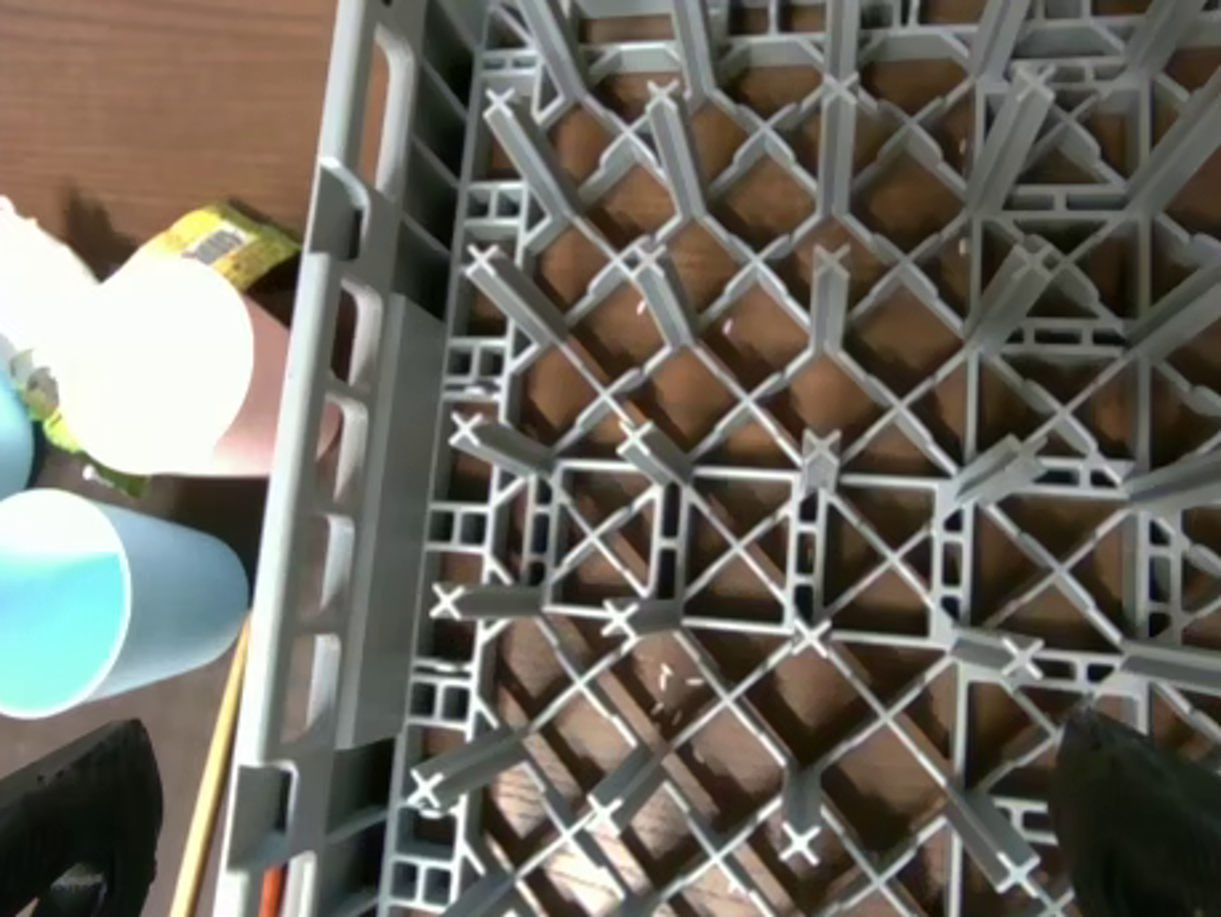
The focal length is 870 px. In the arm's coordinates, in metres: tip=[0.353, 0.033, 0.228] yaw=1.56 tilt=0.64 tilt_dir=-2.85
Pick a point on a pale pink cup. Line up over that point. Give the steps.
Pale pink cup: at (169, 371)
Spot straight below the gripper: (748, 679)
Offset right in the picture ≈ -0.190 m
Offset up in the picture ≈ 0.103 m
Picture right, in the arm's axes = (cos(yaw), sin(yaw)) = (cos(1.56), sin(1.56)) = (0.011, 1.000)
Picture up, in the arm's axes = (-sin(yaw), cos(yaw)) = (-1.000, 0.011)
Move = offset right × picture right + offset up × picture up = -0.190 × (0.011, 1.000) + 0.103 × (-1.000, 0.011) = (-0.105, -0.189) m
Goal = tip + move = (0.353, 0.033) + (-0.105, -0.189) = (0.248, -0.156) m
Distance to move = √((-0.105)² + (-0.189)²) = 0.216 m
Already lined up (within 0.02 m)? 0.216 ≥ 0.02, so no
